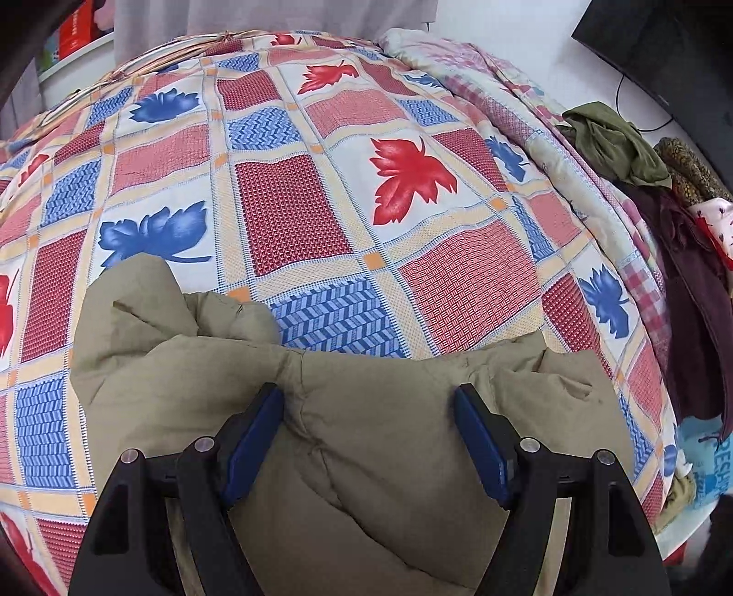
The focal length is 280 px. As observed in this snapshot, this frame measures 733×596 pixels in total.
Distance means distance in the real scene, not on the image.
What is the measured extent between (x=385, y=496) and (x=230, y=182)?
0.996ft

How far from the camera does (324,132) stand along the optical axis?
12.26 inches

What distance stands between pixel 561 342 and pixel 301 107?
0.454m

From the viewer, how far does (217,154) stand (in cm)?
26.1

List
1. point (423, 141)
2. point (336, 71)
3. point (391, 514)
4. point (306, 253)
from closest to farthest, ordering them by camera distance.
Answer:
point (391, 514) → point (306, 253) → point (423, 141) → point (336, 71)

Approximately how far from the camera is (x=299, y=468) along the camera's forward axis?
0.395ft

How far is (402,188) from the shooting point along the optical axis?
0.923ft

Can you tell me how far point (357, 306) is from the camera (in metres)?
0.220

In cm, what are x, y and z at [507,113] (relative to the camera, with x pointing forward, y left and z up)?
(43.3, -29.3, 42.1)

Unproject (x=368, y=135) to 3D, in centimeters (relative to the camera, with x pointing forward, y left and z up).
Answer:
(31.1, 0.0, 22.7)

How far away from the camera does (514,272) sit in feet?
0.817

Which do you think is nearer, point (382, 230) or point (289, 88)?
point (382, 230)

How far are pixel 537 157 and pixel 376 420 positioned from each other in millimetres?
568

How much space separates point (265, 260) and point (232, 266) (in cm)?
2.8

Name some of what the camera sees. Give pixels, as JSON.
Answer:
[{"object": "puffy olive-khaki jacket", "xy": [376, 440]}, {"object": "dark screen", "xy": [678, 51]}]

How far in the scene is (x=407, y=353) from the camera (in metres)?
0.210

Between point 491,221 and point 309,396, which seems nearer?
point 309,396

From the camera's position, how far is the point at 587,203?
362mm
